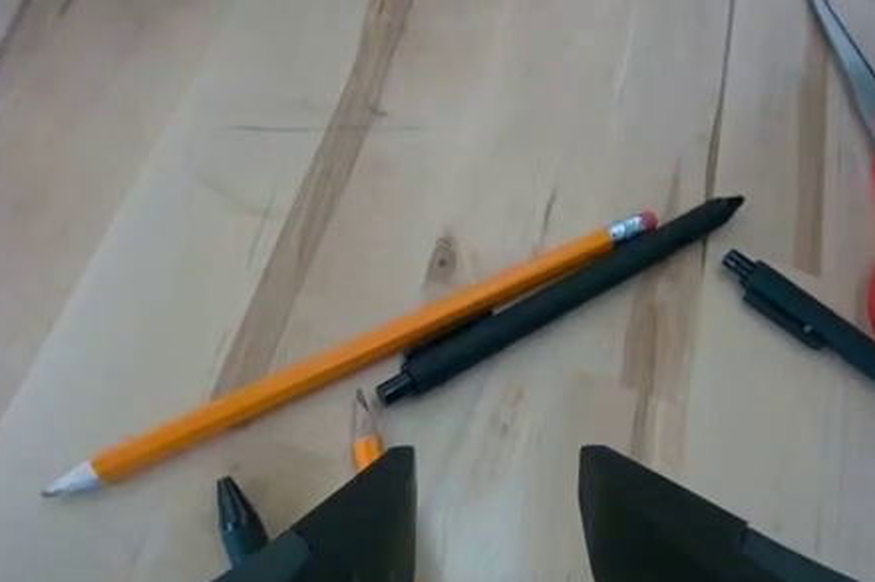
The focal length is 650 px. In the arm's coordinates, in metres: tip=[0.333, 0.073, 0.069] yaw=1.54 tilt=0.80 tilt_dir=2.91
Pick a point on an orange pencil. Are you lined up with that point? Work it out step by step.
Orange pencil: at (337, 356)
Where the gripper would land if lowered straight down: (435, 537)
Gap right in the image ≈ -0.027 m
Gap up in the image ≈ 0.044 m
Image right, in the arm's axes = (cos(yaw), sin(yaw)) = (cos(1.54), sin(1.54)) = (0.031, 1.000)
Image up, in the arm's axes = (-sin(yaw), cos(yaw)) = (-1.000, 0.031)
Move = gap right × image right + gap up × image up = -0.027 × (0.031, 1.000) + 0.044 × (-1.000, 0.031) = (-0.045, -0.026) m
Goal = tip + move = (0.333, 0.073) + (-0.045, -0.026) = (0.288, 0.047) m
Distance to move = √((-0.045)² + (-0.026)²) = 0.052 m
Lined up (within 0.02 m)? 0.052 ≥ 0.02, so no
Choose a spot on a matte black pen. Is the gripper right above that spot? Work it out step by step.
Matte black pen: at (565, 296)
Where the gripper would land if lowered straight down: (435, 537)
Gap right in the image ≈ 0.037 m
Gap up in the image ≈ 0.068 m
Image right, in the arm's axes = (cos(yaw), sin(yaw)) = (cos(1.54), sin(1.54)) = (0.031, 1.000)
Image up, in the arm's axes = (-sin(yaw), cos(yaw)) = (-1.000, 0.031)
Move = gap right × image right + gap up × image up = 0.037 × (0.031, 1.000) + 0.068 × (-1.000, 0.031) = (-0.067, 0.039) m
Goal = tip + move = (0.333, 0.073) + (-0.067, 0.039) = (0.266, 0.112) m
Distance to move = √((-0.067)² + 0.039²) = 0.078 m
Lined up (within 0.02 m)? 0.078 ≥ 0.02, so no
